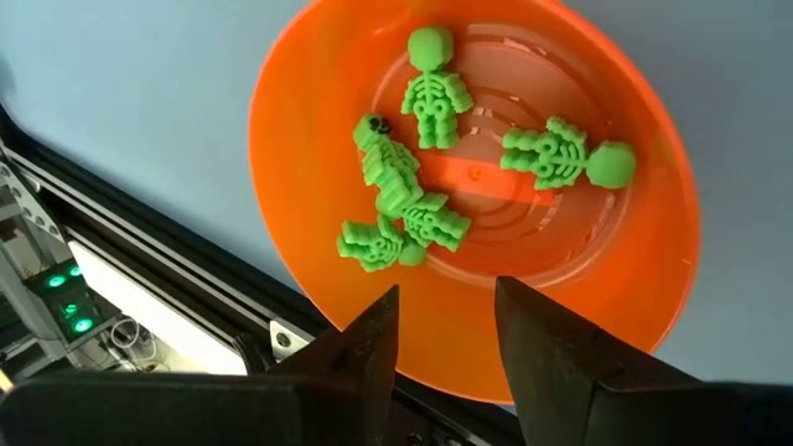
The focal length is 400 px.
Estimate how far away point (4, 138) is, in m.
0.307
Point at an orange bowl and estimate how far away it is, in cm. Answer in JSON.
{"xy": [644, 259], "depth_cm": 10.3}
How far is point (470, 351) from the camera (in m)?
0.143
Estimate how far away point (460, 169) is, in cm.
13.5
